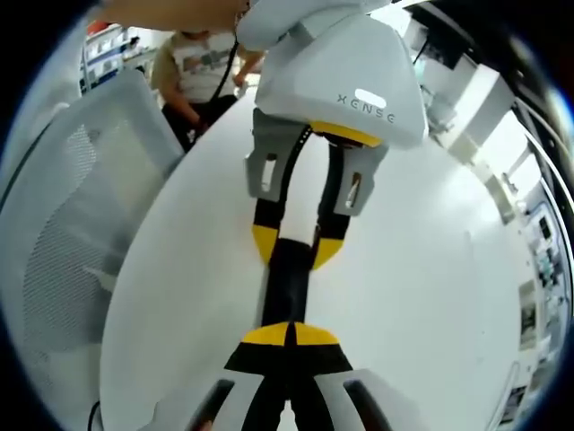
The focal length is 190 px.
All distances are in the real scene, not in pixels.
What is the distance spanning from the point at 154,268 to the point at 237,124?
263mm

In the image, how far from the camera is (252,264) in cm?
18.2

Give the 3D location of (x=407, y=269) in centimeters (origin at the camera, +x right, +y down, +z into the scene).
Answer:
(16.0, 5.2, 21.4)

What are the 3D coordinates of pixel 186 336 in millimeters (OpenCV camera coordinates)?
(-93, 96, 136)

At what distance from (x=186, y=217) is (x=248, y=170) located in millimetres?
111

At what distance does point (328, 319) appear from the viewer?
0.170 m

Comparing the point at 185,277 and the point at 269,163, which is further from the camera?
the point at 269,163

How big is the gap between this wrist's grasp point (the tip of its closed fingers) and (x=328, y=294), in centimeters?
6.3

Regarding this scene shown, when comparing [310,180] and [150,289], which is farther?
[310,180]

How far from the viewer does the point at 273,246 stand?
0.159m

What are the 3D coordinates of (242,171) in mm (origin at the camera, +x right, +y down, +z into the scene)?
(-58, -77, 234)

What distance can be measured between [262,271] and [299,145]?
0.120 meters

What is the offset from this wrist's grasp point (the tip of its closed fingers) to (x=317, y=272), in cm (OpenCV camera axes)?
(1.9, -1.3, 6.3)

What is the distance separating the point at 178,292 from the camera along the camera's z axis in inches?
6.05

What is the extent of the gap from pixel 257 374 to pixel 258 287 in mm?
120

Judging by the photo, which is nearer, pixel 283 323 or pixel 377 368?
pixel 283 323

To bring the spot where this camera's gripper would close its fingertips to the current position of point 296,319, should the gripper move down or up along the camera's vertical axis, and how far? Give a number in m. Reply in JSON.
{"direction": "down", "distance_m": 0.021}

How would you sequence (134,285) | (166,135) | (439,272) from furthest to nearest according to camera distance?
(439,272) → (166,135) → (134,285)

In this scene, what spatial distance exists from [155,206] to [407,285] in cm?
33.0

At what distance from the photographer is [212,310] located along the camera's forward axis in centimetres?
15.4

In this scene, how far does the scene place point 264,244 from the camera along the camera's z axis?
0.157 m

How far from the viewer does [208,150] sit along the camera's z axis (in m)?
0.244

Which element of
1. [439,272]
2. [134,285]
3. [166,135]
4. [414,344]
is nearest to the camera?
[134,285]

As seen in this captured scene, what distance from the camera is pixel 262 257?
0.169 metres

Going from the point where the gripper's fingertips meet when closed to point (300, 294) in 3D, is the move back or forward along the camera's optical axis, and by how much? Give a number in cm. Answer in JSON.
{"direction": "forward", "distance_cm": 3.8}

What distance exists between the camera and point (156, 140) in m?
0.194

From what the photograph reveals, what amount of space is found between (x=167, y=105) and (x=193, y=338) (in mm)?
968
